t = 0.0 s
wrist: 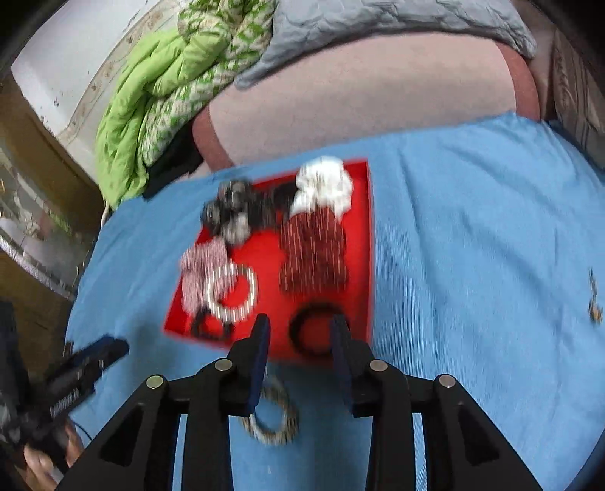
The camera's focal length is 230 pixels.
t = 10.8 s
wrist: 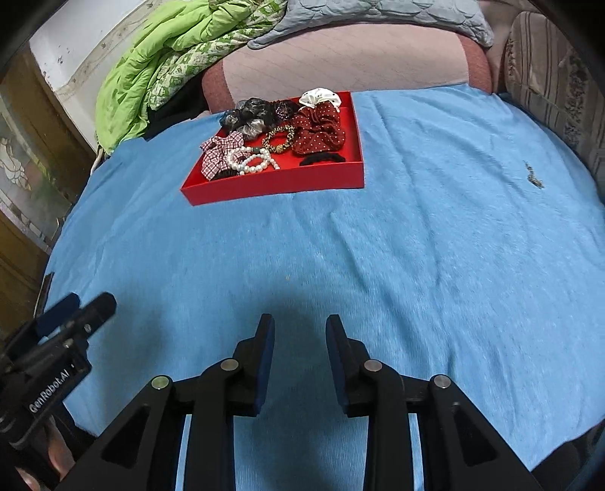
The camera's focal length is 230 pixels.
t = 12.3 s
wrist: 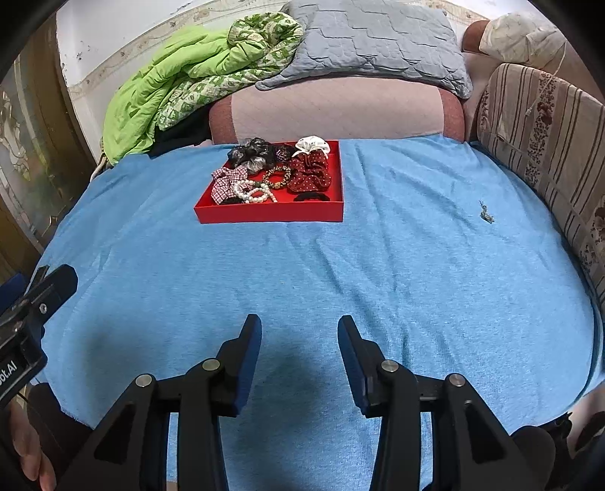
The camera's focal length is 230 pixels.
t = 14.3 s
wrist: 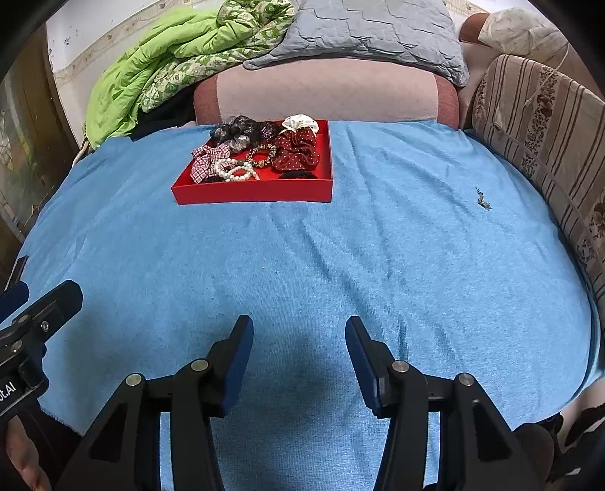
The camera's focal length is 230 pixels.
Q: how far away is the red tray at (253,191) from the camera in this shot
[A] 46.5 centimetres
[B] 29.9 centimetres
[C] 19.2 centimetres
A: B
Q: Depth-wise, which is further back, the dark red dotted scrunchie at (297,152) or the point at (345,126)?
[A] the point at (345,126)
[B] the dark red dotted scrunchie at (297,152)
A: A
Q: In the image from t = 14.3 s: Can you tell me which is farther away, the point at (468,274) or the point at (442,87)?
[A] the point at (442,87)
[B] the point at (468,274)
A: A
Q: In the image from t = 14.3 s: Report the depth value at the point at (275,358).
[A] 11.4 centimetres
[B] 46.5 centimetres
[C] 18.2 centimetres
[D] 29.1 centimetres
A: C
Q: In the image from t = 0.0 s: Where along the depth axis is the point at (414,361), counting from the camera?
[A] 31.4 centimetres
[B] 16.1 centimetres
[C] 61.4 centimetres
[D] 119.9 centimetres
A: B
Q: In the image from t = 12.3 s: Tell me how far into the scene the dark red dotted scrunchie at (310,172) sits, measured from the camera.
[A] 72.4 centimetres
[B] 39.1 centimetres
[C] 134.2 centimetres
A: B
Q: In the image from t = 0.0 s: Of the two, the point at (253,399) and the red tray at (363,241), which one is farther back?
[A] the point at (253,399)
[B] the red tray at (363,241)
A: B
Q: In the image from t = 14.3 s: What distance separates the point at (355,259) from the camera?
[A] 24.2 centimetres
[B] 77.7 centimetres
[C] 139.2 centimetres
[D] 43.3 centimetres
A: A
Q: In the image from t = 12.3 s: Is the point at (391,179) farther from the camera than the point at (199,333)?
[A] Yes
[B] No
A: A
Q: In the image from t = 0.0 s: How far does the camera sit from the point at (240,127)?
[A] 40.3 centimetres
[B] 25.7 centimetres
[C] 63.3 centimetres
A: A
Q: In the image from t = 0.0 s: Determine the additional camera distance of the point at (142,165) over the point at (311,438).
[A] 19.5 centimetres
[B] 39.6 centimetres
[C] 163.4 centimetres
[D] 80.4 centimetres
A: B
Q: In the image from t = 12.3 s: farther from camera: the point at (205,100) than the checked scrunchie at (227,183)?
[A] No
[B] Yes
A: B
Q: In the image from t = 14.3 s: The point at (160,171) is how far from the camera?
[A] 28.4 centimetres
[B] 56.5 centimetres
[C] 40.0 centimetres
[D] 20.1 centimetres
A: C
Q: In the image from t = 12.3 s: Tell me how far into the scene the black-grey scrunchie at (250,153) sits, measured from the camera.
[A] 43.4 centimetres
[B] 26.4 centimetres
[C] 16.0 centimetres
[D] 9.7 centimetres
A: A
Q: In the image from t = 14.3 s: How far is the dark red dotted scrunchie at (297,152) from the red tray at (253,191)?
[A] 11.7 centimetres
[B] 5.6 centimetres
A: A
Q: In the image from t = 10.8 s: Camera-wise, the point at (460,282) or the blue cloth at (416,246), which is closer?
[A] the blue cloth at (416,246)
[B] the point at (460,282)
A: B
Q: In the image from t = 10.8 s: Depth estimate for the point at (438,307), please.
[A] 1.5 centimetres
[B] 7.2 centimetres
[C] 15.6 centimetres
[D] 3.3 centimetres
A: C
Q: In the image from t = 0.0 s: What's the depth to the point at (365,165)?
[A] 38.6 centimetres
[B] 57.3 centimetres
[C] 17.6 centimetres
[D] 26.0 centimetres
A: D
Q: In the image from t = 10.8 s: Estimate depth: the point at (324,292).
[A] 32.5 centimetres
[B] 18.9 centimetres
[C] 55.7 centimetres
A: B
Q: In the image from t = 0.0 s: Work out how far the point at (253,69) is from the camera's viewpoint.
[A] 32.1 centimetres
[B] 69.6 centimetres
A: A
